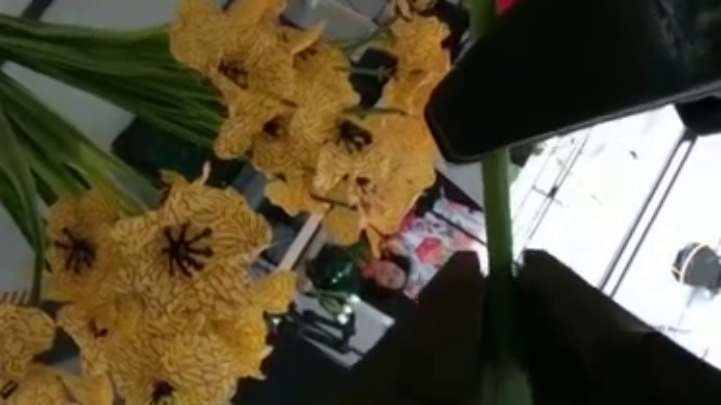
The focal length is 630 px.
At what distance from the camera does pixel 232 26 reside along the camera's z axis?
17.9cm

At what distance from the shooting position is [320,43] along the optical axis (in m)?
0.18

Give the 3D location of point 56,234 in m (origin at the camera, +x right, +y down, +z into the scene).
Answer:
(-0.092, 0.009, 0.203)

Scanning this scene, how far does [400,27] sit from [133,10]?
231.0cm

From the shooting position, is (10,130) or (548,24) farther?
(10,130)

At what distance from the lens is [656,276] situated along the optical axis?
3.46 metres

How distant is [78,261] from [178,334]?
3.7 centimetres

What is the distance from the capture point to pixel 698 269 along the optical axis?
3296 millimetres

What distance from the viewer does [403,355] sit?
6.7 centimetres

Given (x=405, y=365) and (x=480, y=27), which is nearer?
(x=405, y=365)

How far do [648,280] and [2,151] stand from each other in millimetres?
3764

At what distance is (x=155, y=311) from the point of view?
0.604ft

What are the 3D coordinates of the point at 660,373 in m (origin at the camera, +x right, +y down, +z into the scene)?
(0.030, 0.017, 0.060)

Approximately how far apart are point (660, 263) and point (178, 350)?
3.78 metres

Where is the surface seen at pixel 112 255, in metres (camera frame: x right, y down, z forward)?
(-0.070, 0.015, 0.188)

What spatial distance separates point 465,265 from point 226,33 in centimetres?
11.5

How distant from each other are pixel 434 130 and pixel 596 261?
390.4cm

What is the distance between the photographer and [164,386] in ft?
0.60

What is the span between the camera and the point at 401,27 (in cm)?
17.3

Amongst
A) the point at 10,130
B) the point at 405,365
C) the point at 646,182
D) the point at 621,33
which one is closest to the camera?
the point at 405,365

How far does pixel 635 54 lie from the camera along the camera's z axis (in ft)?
0.31

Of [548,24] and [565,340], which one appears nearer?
[565,340]

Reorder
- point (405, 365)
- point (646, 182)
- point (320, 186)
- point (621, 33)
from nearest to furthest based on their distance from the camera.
1. point (405, 365)
2. point (621, 33)
3. point (320, 186)
4. point (646, 182)
